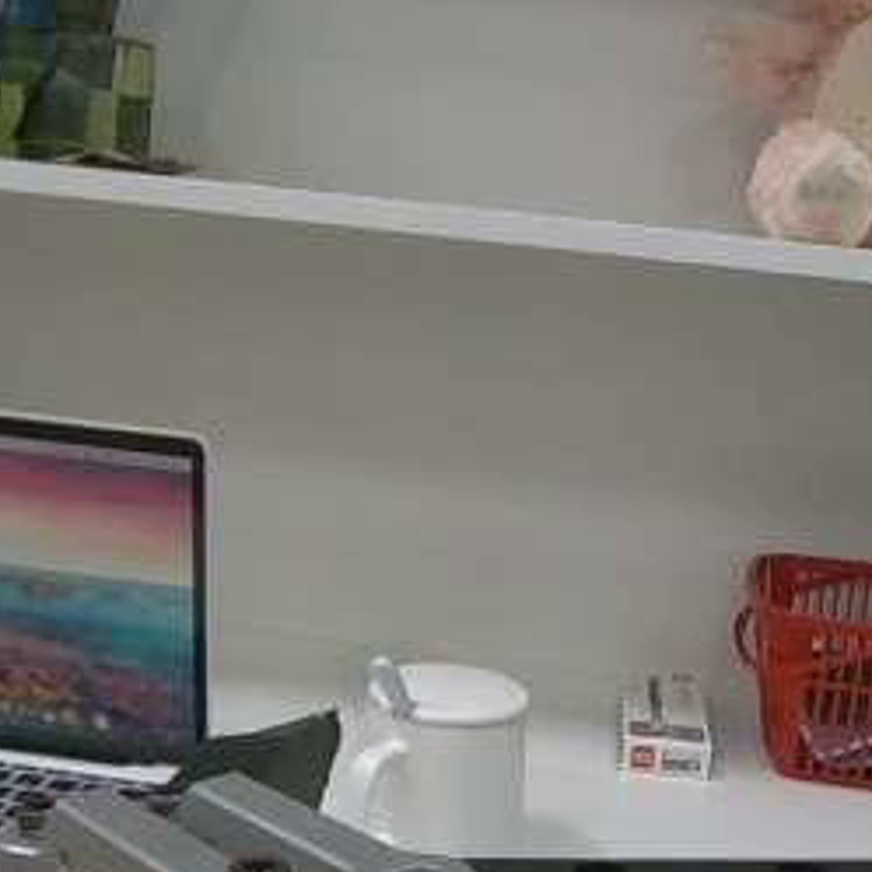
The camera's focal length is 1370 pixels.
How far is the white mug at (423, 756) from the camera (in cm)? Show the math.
True size: about 8.3 cm
Opposite edges: (362, 749), (521, 769)
Size in the image = sqrt((521 - 362)^2 + (769 - 749)^2) = 160 px
Distance from the camera = focal length * true size / size in the image = 1370 * 8.3 / 160 = 71.1 cm
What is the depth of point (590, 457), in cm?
104.6
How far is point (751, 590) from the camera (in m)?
0.944
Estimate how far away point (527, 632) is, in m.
1.069
